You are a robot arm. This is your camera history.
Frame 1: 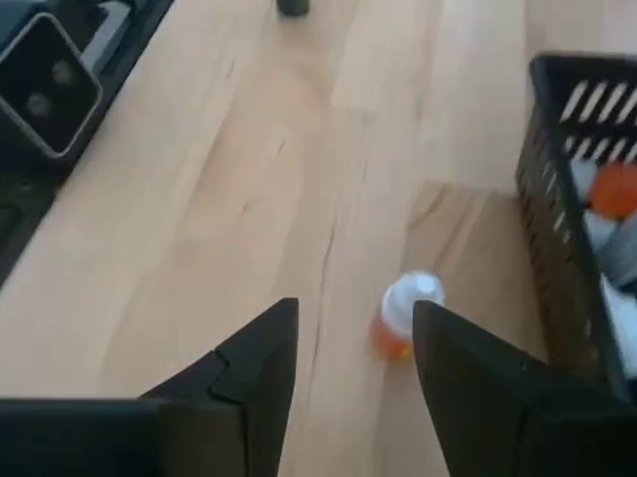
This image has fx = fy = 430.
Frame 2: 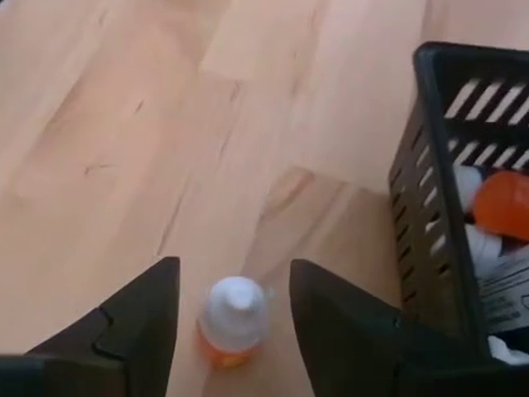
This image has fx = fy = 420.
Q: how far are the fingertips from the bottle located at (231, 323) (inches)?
0.7 inches
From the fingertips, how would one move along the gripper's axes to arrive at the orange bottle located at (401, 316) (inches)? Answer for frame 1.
Right 0.4 inches, down 0.3 inches, forward 0.4 inches
